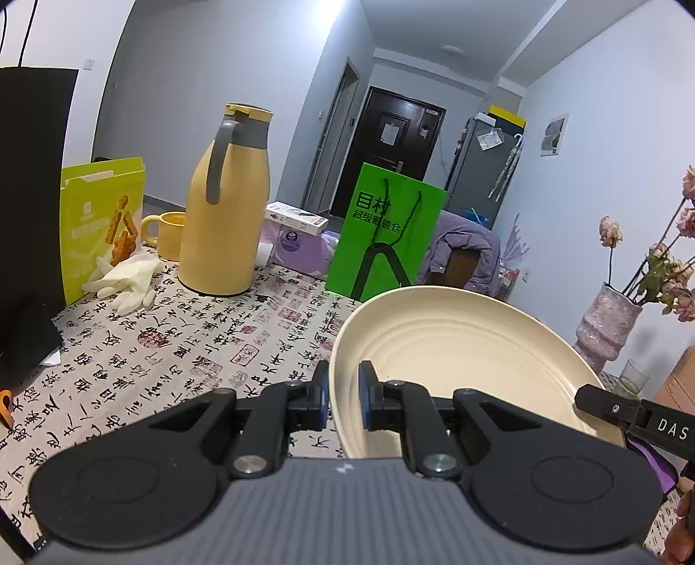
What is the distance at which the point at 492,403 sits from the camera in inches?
3.40

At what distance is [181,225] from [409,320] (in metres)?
0.53

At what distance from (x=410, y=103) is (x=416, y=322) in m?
5.12

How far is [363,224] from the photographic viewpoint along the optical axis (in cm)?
64.4

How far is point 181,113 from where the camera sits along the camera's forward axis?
2.69 m

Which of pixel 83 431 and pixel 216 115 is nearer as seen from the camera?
pixel 83 431

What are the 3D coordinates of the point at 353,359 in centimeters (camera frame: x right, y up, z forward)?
(0.4, -3.8, 17.5)

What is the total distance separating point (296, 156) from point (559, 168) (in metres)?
2.33

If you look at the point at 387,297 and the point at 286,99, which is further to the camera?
the point at 286,99

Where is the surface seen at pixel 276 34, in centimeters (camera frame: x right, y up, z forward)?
(-64.6, 238.2, 229.2)

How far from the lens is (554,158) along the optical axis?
1.87m

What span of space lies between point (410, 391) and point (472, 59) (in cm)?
452.3

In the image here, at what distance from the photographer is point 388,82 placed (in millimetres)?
4267

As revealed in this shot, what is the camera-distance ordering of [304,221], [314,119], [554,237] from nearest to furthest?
[304,221], [554,237], [314,119]

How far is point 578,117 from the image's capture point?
1545mm

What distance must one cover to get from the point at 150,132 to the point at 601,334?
3992 mm

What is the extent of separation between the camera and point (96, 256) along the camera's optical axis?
401 mm

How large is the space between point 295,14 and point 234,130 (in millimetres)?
2918

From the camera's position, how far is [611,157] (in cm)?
115.5

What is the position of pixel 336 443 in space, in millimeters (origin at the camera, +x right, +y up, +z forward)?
(-10, -173, 336)

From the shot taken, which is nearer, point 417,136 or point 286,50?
point 286,50

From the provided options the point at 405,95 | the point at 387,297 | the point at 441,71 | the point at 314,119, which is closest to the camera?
the point at 387,297

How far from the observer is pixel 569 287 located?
1.38m
